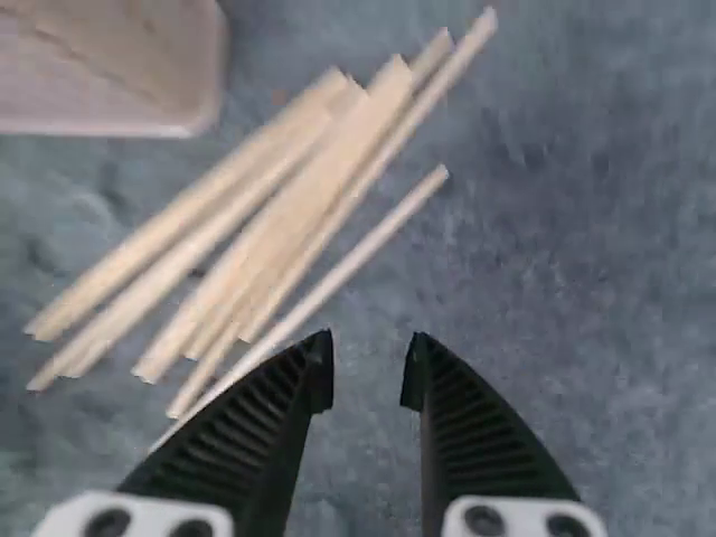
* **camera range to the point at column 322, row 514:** 245 millimetres
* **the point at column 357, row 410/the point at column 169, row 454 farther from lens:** the point at column 357, row 410
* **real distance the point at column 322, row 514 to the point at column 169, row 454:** 181 millimetres
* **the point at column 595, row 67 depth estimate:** 226 millimetres
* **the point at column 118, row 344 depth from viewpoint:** 244 millimetres
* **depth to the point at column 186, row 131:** 237 millimetres
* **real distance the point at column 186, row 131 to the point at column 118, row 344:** 106 millimetres
